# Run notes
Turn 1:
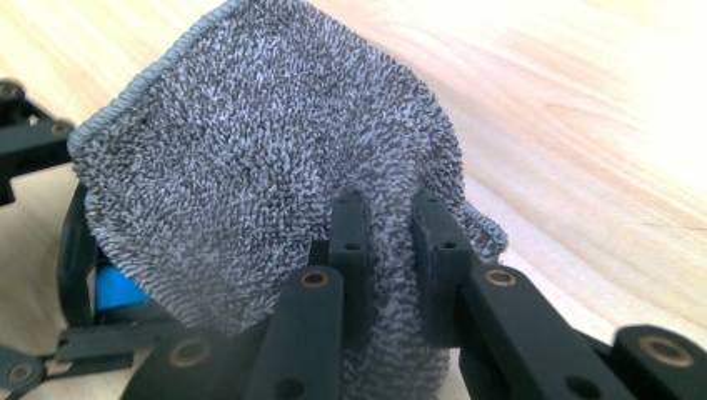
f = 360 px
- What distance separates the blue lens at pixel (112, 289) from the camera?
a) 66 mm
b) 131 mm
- b
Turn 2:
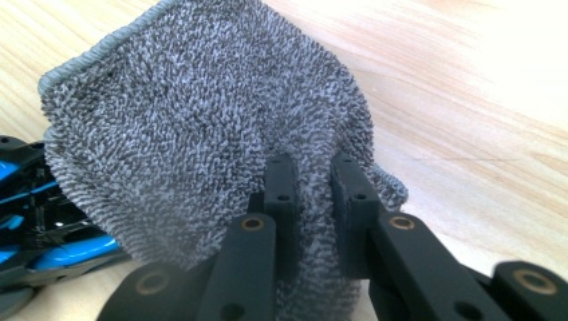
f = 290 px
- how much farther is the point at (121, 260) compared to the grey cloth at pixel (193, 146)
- 32 mm.
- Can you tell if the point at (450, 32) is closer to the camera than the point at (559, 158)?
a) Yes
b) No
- b
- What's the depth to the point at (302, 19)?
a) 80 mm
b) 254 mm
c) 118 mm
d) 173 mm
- d
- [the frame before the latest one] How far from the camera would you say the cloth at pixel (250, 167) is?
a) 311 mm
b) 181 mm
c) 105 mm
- c
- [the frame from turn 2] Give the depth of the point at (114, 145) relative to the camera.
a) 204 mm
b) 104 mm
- b
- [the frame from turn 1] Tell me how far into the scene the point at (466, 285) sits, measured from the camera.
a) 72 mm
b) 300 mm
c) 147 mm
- a
